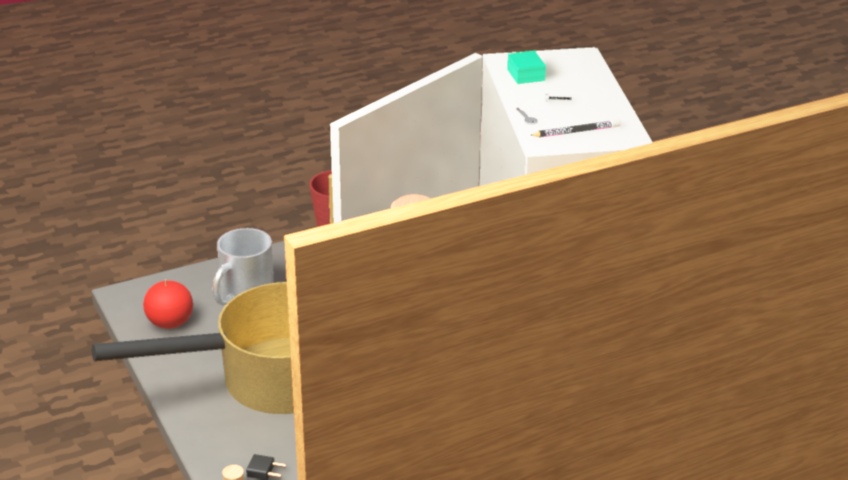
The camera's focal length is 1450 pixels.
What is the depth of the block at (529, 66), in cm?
209.9
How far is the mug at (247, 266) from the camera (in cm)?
210.7
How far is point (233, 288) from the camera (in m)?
2.07
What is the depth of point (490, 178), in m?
2.20
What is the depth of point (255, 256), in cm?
204.2
